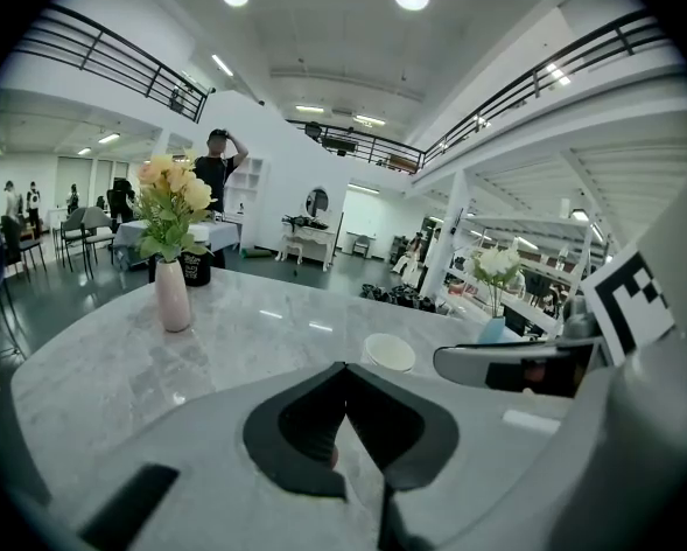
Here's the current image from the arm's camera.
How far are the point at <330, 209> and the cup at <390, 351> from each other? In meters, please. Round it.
I get 3.46 m.

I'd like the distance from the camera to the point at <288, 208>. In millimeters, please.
The depth is 3258 mm.

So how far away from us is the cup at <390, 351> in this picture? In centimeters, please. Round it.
I'd estimate 22 cm.

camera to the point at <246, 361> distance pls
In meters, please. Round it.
Estimated at 0.25 m.

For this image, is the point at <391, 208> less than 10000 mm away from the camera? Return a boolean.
true

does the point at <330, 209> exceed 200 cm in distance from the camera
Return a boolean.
true

